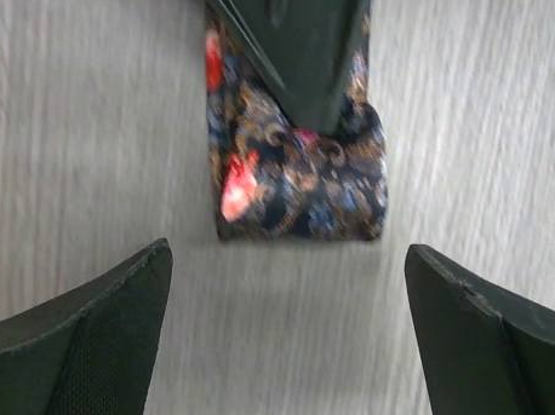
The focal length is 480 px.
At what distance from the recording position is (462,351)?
10.1cm

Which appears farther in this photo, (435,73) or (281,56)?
(435,73)

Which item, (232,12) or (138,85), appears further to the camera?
(138,85)

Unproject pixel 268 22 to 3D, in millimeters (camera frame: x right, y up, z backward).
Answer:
(-2, 48, -123)

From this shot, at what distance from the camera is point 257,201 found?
132 millimetres

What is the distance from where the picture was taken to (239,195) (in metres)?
0.133

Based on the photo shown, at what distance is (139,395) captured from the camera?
122 millimetres

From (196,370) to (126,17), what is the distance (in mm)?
121

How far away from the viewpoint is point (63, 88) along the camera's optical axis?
0.154m

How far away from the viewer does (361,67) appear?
150mm

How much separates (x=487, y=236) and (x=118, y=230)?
0.427 feet

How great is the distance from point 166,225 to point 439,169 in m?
0.096

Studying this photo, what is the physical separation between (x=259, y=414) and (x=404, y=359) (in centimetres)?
5.7

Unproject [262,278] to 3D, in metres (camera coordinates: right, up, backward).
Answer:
(-0.005, -0.025, -0.167)

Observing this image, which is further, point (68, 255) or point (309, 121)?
point (68, 255)

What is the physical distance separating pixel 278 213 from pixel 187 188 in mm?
41

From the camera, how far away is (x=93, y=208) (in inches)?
6.30

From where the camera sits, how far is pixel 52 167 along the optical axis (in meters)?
0.157

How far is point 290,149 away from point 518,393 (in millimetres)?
83

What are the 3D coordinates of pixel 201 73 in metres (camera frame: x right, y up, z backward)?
(-0.025, 0.044, -0.155)

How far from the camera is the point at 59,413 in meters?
0.081
